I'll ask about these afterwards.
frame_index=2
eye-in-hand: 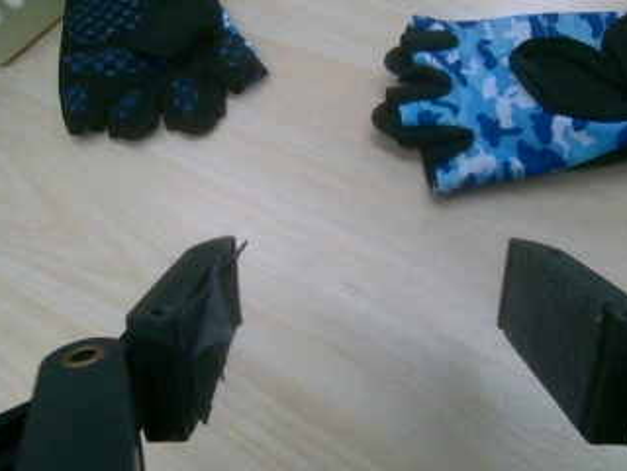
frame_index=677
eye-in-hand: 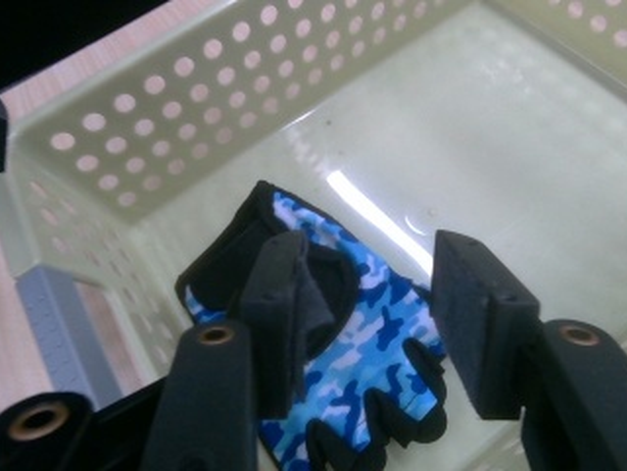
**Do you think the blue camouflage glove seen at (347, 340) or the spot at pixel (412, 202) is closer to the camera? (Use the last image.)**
the blue camouflage glove seen at (347, 340)

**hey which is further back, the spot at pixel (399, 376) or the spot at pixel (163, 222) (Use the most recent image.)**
the spot at pixel (163, 222)

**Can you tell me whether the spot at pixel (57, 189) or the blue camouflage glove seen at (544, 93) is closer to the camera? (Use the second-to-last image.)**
the blue camouflage glove seen at (544, 93)

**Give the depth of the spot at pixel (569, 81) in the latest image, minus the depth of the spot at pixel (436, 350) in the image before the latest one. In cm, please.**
10.3 centimetres

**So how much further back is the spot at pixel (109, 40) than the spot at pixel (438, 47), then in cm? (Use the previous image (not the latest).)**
3.8 centimetres

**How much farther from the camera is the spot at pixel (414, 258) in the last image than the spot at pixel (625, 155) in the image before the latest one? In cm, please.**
5.9 centimetres

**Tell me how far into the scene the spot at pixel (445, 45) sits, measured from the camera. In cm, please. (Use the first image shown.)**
16.7 centimetres

